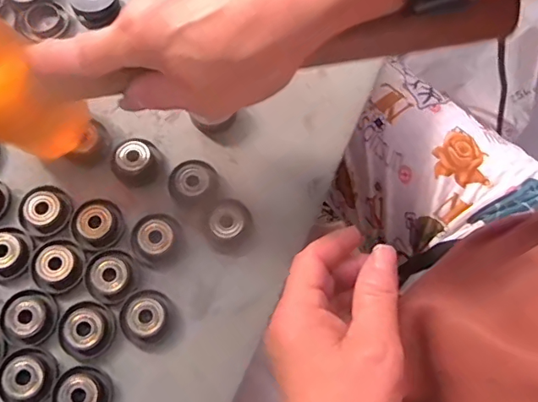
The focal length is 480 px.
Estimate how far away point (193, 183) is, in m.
0.307
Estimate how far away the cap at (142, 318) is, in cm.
28.6
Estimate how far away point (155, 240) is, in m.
0.295
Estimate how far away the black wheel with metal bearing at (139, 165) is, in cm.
31.2
